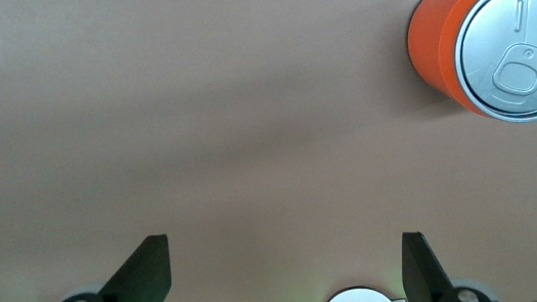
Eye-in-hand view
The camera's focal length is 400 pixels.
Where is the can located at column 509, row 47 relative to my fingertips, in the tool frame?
right by 23.2 centimetres, up by 8.0 centimetres and forward by 28.1 centimetres
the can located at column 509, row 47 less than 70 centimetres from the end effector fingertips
yep
